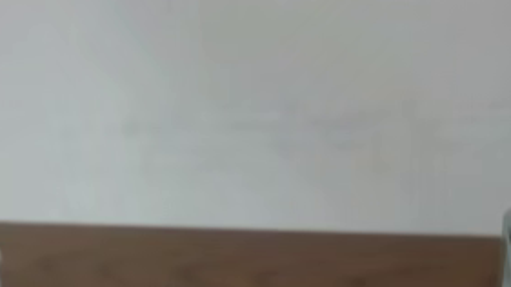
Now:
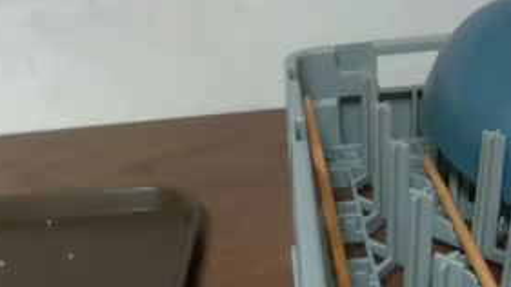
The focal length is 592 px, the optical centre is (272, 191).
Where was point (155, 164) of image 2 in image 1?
[369, 281]
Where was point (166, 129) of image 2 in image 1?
[377, 245]
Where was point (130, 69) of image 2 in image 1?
[351, 188]
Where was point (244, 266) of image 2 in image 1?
out of view
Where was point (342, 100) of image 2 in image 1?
out of view
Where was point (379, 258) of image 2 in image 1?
out of view
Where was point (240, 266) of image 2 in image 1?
out of view
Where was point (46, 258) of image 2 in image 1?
out of view
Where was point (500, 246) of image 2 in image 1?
out of view
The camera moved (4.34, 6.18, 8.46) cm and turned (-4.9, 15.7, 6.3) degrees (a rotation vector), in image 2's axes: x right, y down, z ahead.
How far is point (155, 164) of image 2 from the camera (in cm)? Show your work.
In image 1: (369, 281)
Lens distortion: small
With the camera's turn undone = (369, 281) rotated by (4.9, -15.7, -6.3) degrees = (212, 227)
Shift in y = 227 - 164 = 63 px
Pixels from centre = 227 - 191 = 36 px
Depth = (focal length * move down - pixels from centre * move ahead) / shift = (592 * 6.18 - 36 * 8.46) / 63 = (3658.56 - 304.56) / 63 = 3354 / 63 = 53.2 cm
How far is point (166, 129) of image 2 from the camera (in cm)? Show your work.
In image 1: (377, 245)
Lens distortion: small
With the camera's turn undone = (377, 245) rotated by (4.9, -15.7, -6.3) degrees = (216, 191)
Shift in y = 191 - 129 = 62 px
Pixels from centre = 191 - 191 = 0 px
Depth = (focal length * move down - pixels from centre * move ahead) / shift = (592 * 6.18 - 0 * 8.46) / 62 = (3658.56 - 0) / 62 = 3658.56 / 62 = 59.0 cm
